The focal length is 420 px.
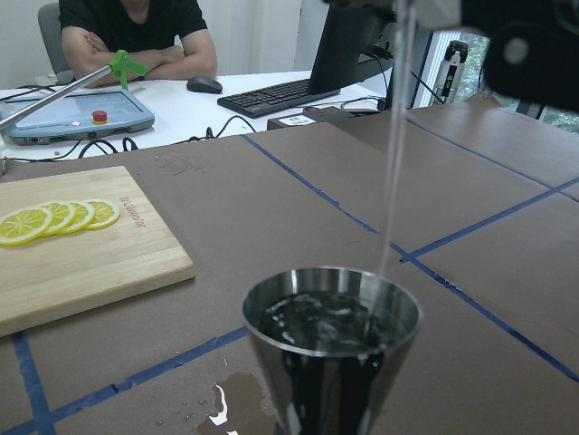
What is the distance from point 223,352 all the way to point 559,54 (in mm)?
309

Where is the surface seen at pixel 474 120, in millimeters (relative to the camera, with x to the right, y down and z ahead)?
(448, -240, 1021)

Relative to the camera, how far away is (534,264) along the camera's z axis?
0.53 meters

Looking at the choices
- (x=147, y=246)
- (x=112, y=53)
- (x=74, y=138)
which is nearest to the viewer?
(x=147, y=246)

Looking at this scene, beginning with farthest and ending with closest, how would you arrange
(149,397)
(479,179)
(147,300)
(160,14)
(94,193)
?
(160,14) > (479,179) > (94,193) > (147,300) > (149,397)

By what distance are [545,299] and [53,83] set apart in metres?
1.67

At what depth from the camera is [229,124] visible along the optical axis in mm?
1077

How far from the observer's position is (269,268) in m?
0.46

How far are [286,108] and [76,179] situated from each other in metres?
0.80

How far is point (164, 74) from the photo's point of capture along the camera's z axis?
131.7 centimetres

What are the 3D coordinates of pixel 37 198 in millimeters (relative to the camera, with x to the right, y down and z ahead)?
(-293, -25, 486)

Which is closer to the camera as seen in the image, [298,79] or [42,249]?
[42,249]

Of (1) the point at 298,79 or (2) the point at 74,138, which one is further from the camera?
(1) the point at 298,79

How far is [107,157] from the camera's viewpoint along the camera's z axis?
62.5cm

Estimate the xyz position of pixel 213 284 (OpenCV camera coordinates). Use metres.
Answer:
(-0.077, 0.065, 0.428)

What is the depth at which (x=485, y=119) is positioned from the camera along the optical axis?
41.24 inches

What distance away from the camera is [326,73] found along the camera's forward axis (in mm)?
902

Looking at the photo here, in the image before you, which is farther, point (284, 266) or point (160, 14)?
point (160, 14)

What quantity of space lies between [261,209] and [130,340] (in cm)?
25.2

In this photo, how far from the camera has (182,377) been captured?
333 mm

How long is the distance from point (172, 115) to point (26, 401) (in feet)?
2.89

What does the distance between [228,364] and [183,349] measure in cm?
4.1

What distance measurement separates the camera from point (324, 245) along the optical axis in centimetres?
50.8
